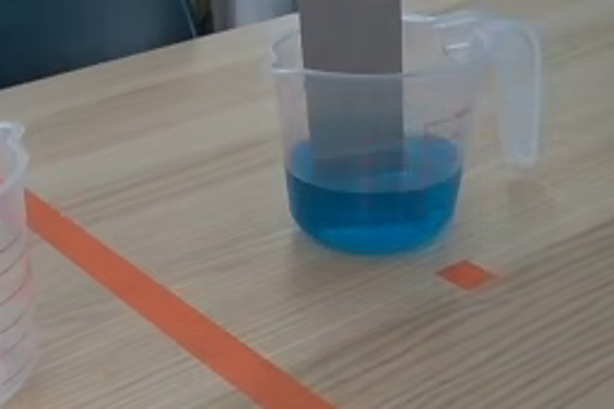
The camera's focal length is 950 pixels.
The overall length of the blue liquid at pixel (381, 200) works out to 7 cm.
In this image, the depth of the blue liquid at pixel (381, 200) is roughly 41 cm.
